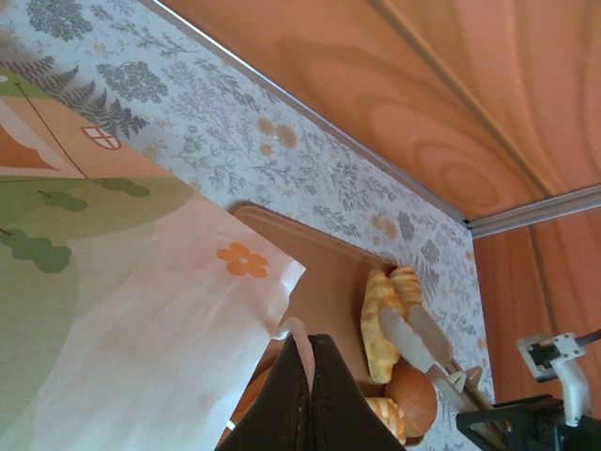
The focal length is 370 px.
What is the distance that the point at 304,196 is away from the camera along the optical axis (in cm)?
53.7

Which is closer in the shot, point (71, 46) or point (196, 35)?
point (71, 46)

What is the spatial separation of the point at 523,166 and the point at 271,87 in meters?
0.550

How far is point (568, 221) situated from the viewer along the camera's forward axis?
2.695 ft

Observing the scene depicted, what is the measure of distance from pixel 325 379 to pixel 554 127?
76.3cm

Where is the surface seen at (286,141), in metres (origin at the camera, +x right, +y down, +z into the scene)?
(-0.021, -0.124, 0.545)

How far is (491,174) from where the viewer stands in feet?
2.589

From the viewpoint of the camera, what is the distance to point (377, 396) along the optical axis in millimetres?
513

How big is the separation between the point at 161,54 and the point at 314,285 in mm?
345

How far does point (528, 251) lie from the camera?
2.832 feet

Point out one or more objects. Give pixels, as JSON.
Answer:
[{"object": "printed bag wall", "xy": [113, 310]}]

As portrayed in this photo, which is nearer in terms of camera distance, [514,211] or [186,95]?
[186,95]

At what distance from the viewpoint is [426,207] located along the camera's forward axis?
0.795 m

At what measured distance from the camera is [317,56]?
0.550 metres

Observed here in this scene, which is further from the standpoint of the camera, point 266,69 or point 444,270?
point 444,270

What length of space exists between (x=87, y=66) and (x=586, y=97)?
71.2cm

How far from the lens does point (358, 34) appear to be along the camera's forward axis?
0.513 meters

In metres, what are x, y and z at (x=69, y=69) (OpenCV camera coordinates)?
(-0.227, -0.152, 0.356)
